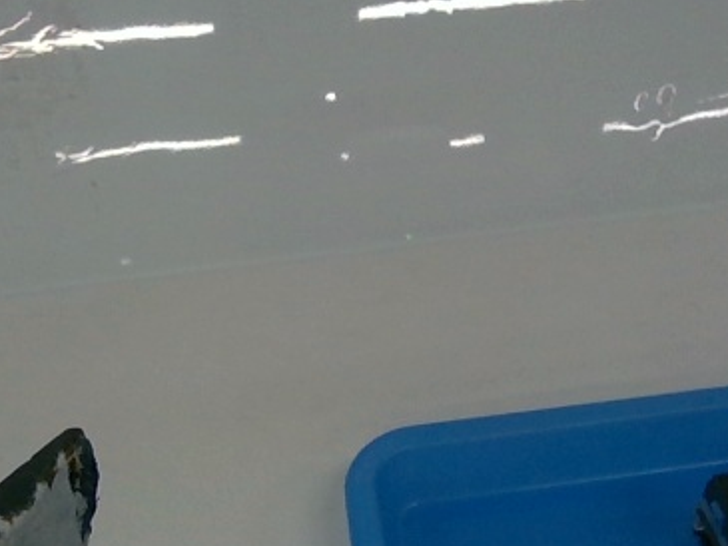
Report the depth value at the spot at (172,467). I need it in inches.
About 16.5 inches.
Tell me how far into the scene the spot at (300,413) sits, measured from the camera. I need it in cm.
The spot at (300,413) sits about 44.7 centimeters away.
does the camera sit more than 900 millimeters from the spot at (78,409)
no
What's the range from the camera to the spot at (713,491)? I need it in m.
The depth is 0.336 meters.
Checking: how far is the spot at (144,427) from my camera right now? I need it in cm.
Roughly 44.5 centimeters.
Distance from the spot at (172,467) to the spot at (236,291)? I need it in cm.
It comes to 15.9 centimeters.
